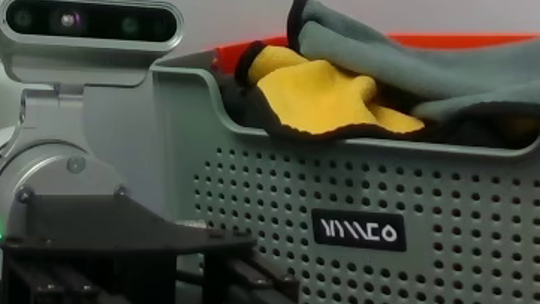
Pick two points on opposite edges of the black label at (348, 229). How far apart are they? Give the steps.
Real span ~ 5.4 cm
Edges: (313, 227), (405, 233)
Span in pixels = sqrt((405 - 313)**2 + (233 - 227)**2) = 92 px
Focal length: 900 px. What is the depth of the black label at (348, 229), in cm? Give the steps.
Distance from the camera = focal length * real span / span in pixels = 900 * 5.4 / 92 = 52.8 cm
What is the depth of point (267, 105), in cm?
56.9
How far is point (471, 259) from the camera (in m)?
0.497
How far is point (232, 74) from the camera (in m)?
0.708
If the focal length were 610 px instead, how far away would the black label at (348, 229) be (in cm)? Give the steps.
Distance from the camera = focal length * real span / span in pixels = 610 * 5.4 / 92 = 35.8 cm
